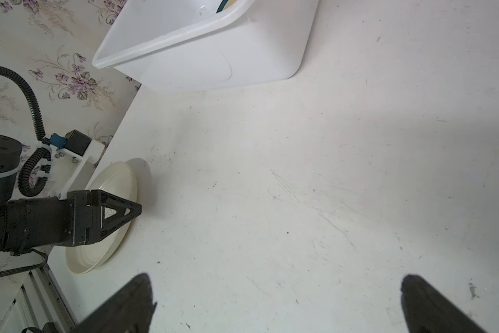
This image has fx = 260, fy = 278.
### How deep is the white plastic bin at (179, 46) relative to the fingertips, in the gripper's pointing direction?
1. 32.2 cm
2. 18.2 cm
1.

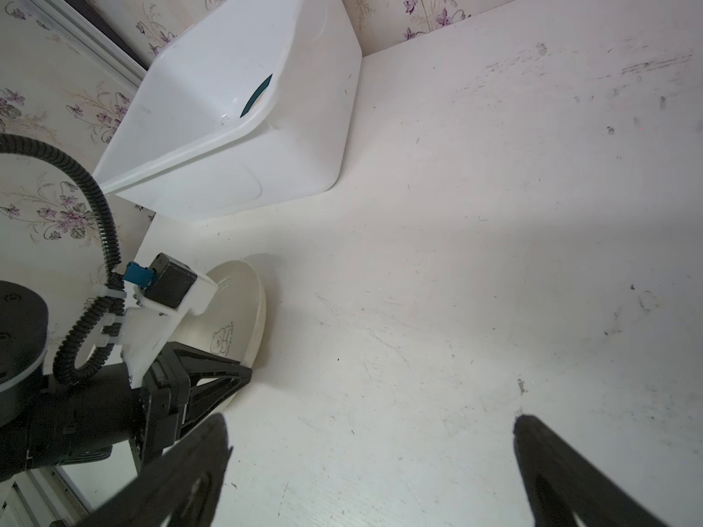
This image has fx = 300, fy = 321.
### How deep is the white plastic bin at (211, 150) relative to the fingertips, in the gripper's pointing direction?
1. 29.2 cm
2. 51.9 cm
1.

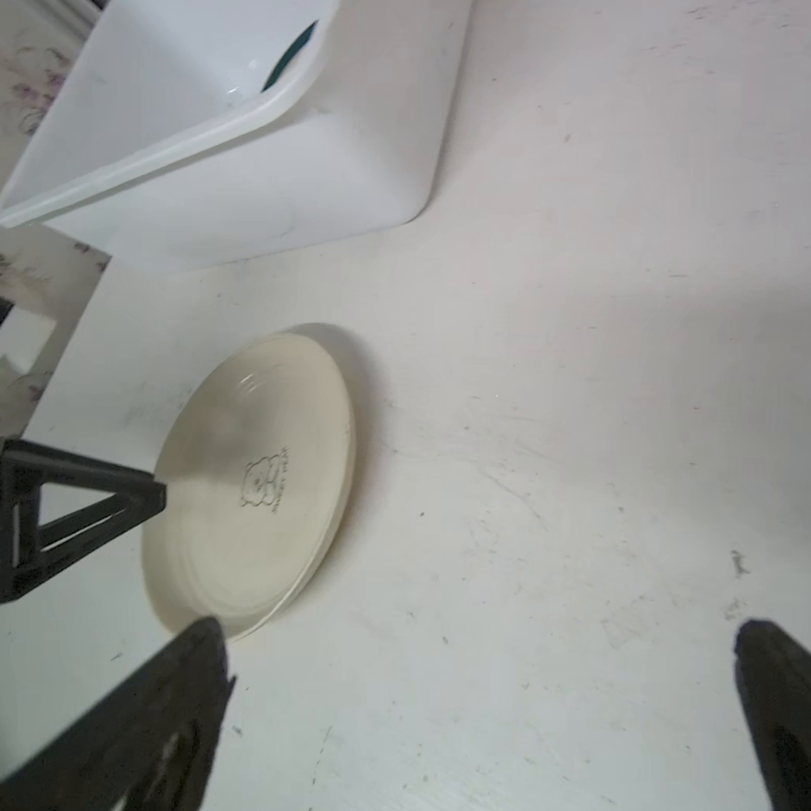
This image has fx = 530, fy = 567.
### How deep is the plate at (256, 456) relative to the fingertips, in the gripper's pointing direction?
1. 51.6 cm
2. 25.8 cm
2.

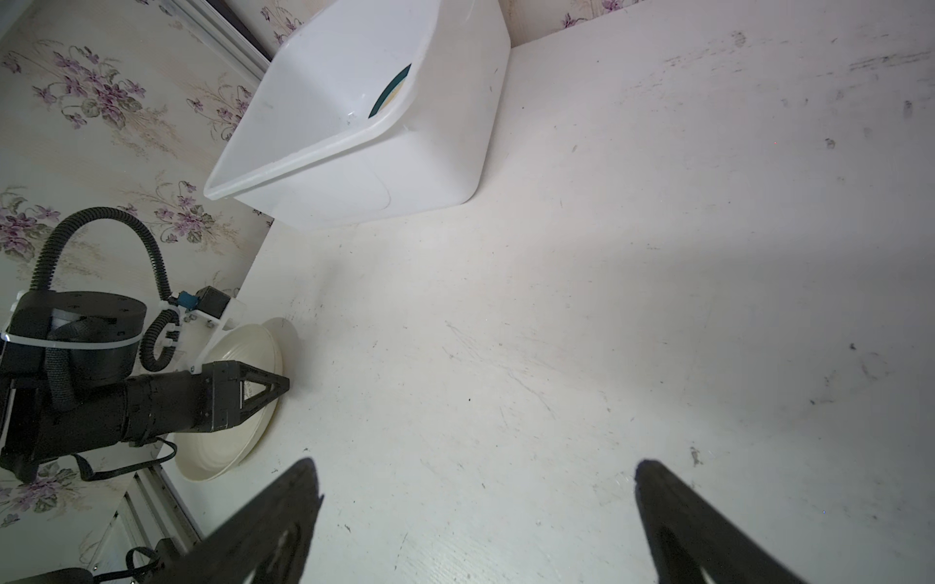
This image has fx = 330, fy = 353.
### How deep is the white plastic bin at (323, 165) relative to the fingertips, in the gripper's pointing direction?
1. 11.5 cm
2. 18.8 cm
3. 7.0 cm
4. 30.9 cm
4.

